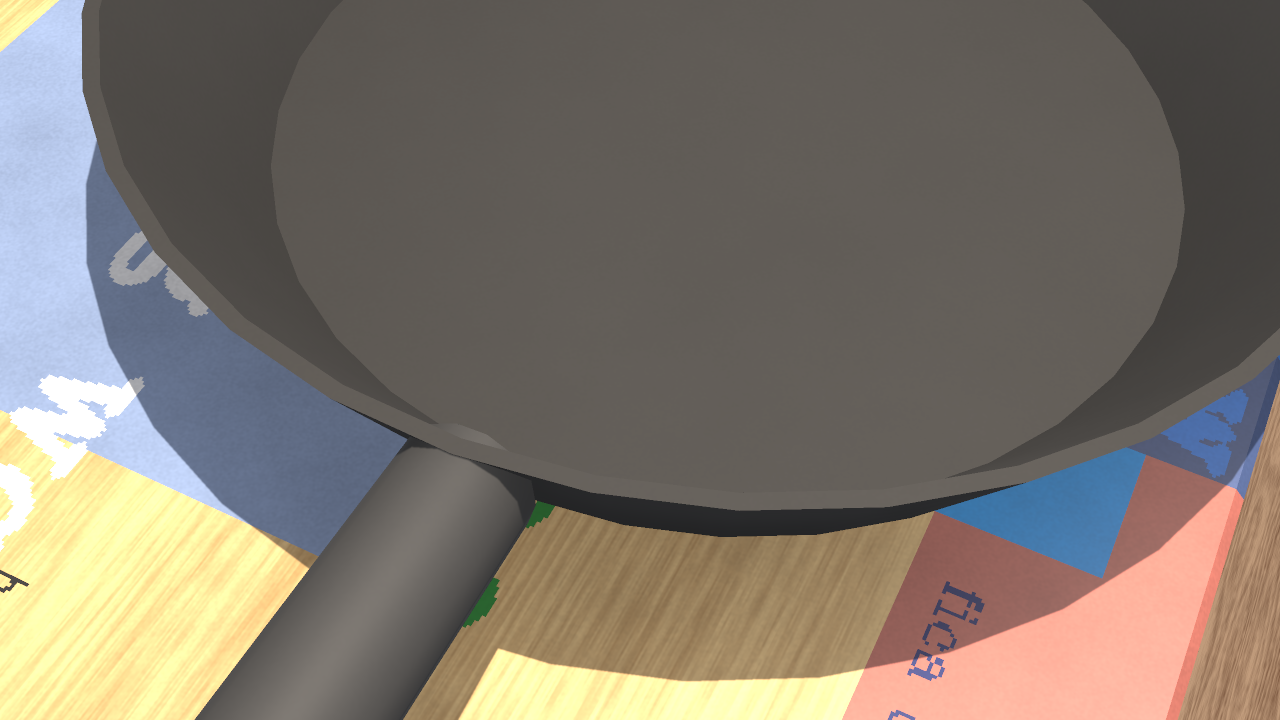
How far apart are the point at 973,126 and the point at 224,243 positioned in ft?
0.51

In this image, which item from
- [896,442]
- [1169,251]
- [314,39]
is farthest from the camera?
[314,39]

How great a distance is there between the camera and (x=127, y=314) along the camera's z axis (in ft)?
0.98

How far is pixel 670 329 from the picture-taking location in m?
0.30

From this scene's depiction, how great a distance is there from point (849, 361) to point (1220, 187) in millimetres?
84

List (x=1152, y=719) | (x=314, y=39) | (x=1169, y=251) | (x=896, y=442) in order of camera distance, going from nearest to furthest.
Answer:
1. (x=1152, y=719)
2. (x=896, y=442)
3. (x=1169, y=251)
4. (x=314, y=39)

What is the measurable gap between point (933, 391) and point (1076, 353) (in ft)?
0.10

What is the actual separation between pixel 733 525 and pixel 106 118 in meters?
0.12

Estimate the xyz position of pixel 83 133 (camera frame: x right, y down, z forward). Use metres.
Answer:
(-0.115, -0.047, 0.330)

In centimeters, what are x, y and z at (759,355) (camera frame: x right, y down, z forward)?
(2.2, -0.1, 29.3)

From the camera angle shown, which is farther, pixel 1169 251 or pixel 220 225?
pixel 1169 251

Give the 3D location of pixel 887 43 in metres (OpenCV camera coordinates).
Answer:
(0.054, -0.069, 0.348)

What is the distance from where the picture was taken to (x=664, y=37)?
34.7cm

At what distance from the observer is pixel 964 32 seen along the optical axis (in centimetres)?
35.1

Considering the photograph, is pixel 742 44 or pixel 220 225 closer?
pixel 220 225

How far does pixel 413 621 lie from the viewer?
0.686 feet

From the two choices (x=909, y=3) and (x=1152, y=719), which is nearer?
(x=1152, y=719)

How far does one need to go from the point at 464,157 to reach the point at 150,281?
6.6 cm

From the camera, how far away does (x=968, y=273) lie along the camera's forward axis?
306 mm

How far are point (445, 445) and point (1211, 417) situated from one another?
0.481 ft

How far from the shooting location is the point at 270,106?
1.075 ft

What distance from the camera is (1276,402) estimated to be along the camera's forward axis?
1.31 meters

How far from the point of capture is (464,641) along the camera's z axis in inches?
10.20
